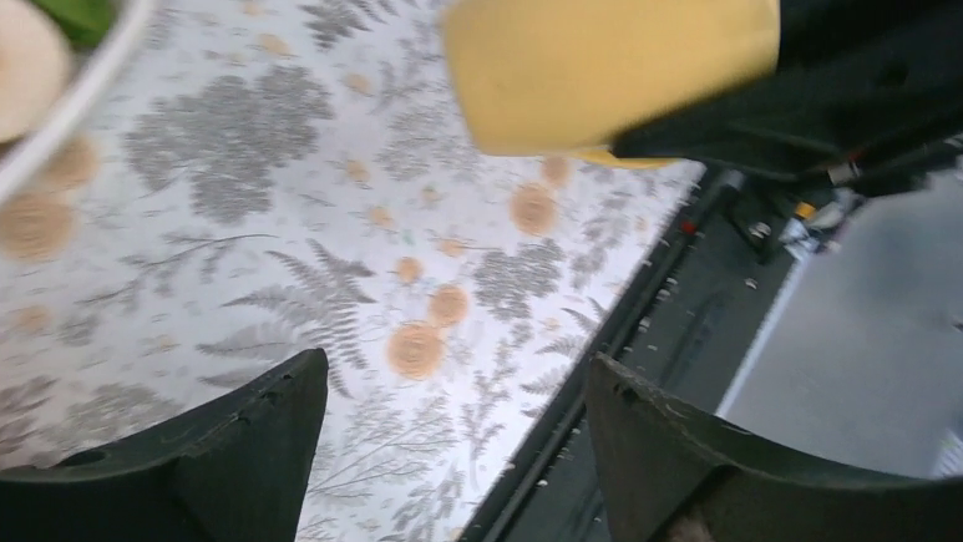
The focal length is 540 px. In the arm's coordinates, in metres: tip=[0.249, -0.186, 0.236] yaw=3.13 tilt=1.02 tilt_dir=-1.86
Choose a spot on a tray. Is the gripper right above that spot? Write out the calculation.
Tray: at (15, 170)
Going straight down, the gripper lands at: (317, 351)
Gap right in the picture ≈ -0.144 m
Gap up in the picture ≈ 0.079 m
Picture right, in the arm's axes = (cos(yaw), sin(yaw)) = (cos(3.13), sin(3.13)) = (-1.000, 0.012)
Picture up, in the arm's axes = (-sin(yaw), cos(yaw)) = (-0.012, -1.000)
Move = gap right × picture right + gap up × picture up = -0.144 × (-1.000, 0.012) + 0.079 × (-0.012, -1.000) = (0.143, -0.081) m
Target = tip + move = (0.249, -0.186) + (0.143, -0.081) = (0.392, -0.267) m
Length of the move = √(0.143² + (-0.081)²) = 0.164 m
Lined up (within 0.02 m)? 0.164 ≥ 0.02, so no
